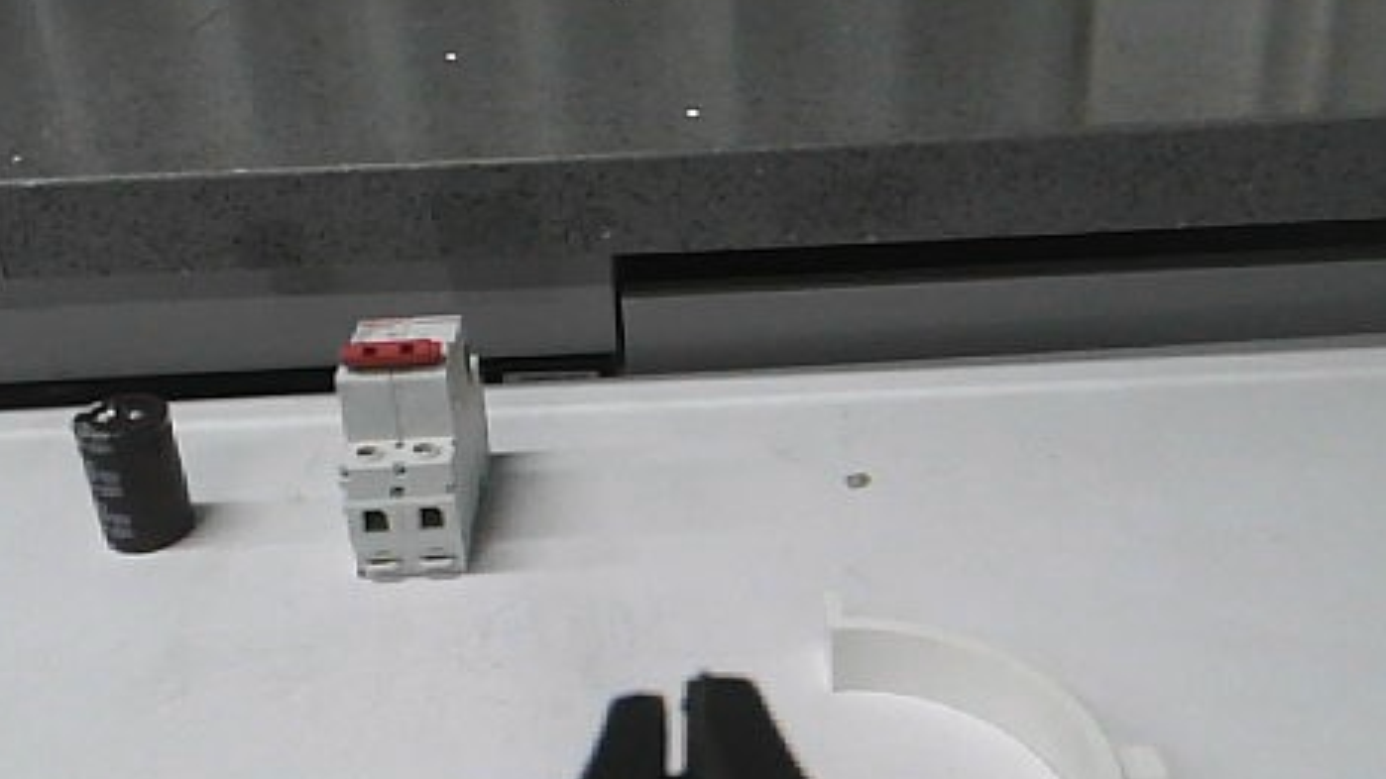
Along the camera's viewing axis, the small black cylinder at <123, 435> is 475 mm out.
